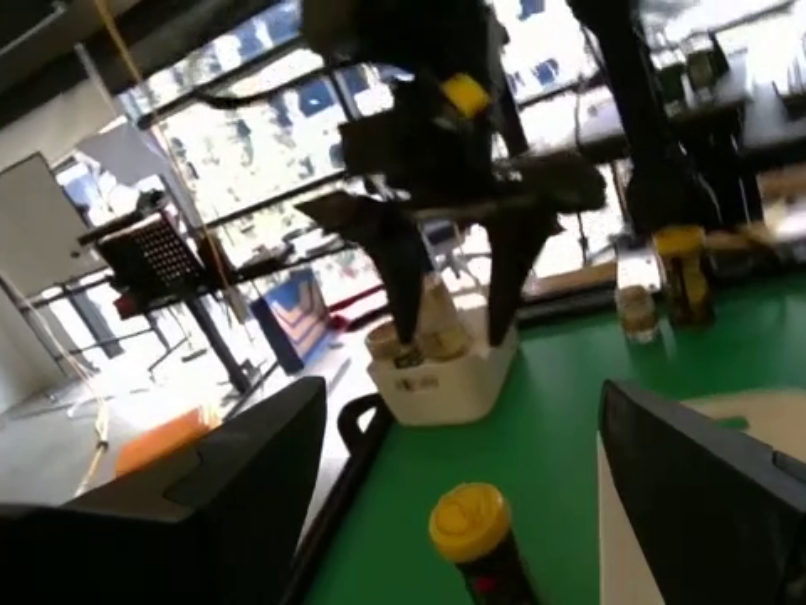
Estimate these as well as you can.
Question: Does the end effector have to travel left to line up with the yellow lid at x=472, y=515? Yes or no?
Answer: no

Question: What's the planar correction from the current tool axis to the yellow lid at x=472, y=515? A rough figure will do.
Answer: right: 0.02 m and down: 0.17 m

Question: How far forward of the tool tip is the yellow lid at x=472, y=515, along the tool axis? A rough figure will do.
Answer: about 0.17 m

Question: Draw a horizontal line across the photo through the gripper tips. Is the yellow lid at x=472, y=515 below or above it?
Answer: below

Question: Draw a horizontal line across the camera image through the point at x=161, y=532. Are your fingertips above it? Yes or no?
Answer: yes

